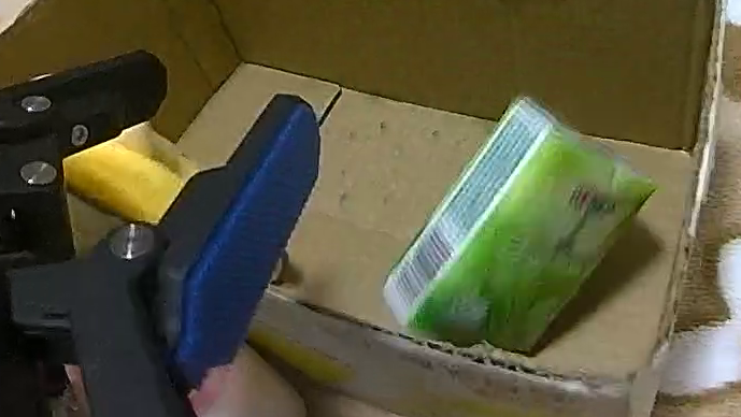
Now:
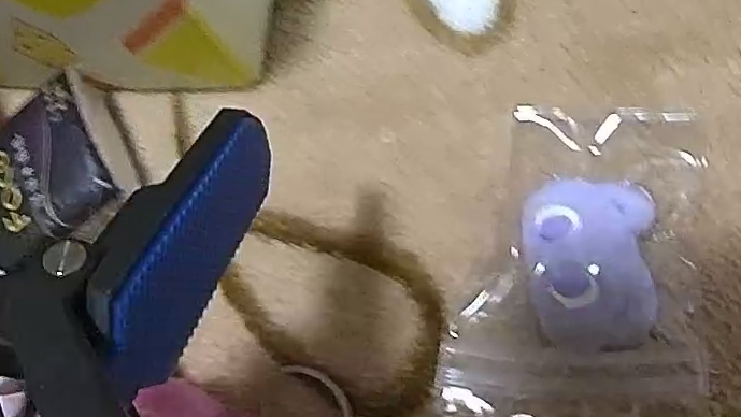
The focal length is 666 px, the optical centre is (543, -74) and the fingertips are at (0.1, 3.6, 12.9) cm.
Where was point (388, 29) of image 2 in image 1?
out of view
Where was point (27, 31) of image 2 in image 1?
[417, 396]
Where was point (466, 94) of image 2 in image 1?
out of view
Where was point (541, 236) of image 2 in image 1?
out of view
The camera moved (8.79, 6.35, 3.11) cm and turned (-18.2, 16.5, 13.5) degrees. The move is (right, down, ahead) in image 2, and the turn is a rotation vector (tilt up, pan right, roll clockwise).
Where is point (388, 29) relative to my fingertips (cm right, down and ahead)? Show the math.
Match in image 1: out of view, so can't triangulate
Estimated depth: about 18.3 cm
Right of the camera: about -4.4 cm
Down from the camera: about 2.9 cm
Offset = (right, down, depth) - fingertips = (-4.4, 2.9, 18.3) - (0.1, 3.6, 12.9) = (-4.5, -0.7, 5.4) cm
Between the fingers? no
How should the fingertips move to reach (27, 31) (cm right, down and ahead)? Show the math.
Match in image 1: (417, 396)
Lens distortion: too large to triangulate
Estimated depth: about 14.2 cm
Right of the camera: about -14.4 cm
Down from the camera: about 2.9 cm
Offset = (right, down, depth) - fingertips = (-14.4, 2.9, 14.2) - (0.1, 3.6, 12.9) = (-14.5, -0.7, 1.3) cm
Between the fingers? no
